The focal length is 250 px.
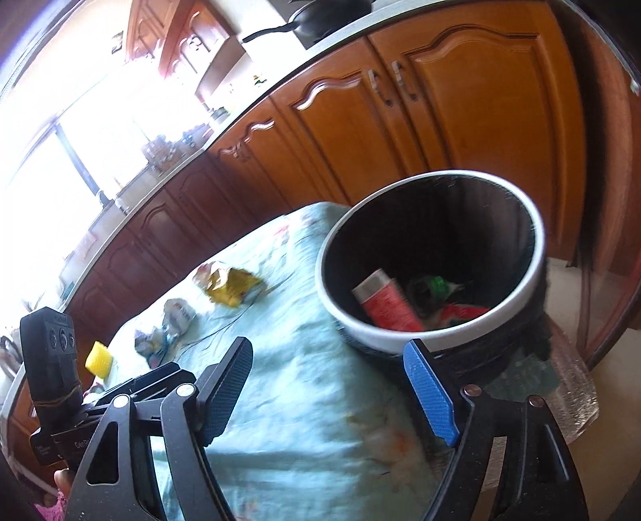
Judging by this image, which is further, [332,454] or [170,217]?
[170,217]

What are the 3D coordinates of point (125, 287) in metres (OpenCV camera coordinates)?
(-1.285, 0.081, 1.204)

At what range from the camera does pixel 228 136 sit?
3.521ft

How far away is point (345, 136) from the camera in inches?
27.66

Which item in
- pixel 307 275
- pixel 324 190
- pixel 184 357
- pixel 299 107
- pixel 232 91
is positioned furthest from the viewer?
pixel 232 91

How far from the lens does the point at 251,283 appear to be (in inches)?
11.86

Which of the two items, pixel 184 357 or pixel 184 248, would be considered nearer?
pixel 184 357

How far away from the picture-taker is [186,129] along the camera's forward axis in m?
1.545

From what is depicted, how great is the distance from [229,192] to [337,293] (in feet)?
5.279

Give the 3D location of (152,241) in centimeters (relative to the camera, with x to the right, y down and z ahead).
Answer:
(-110.5, -21.3, 128.8)

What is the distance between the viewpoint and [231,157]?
1.240 metres

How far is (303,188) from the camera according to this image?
109.2 centimetres

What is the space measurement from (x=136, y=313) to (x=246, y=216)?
1.033 m

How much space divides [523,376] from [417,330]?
12.6cm

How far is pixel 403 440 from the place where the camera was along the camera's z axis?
140mm

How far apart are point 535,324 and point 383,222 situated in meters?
0.201

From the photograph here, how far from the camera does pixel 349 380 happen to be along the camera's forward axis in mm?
167
